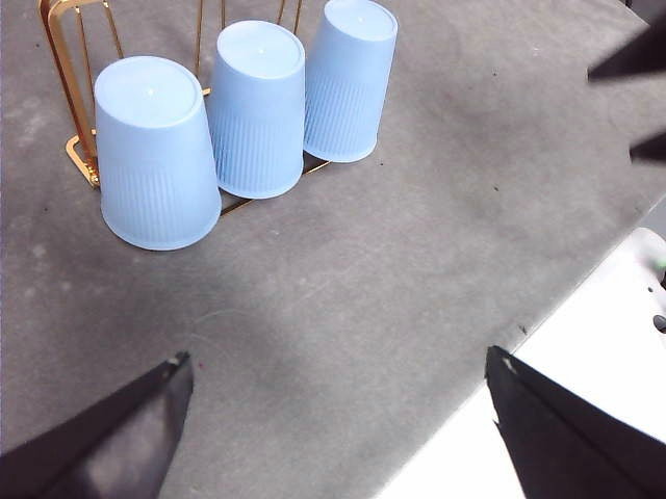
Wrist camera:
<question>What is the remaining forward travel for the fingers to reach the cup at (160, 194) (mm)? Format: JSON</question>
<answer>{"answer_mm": 178}</answer>
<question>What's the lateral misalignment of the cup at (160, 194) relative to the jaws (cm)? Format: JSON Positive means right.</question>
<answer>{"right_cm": -11.1}</answer>
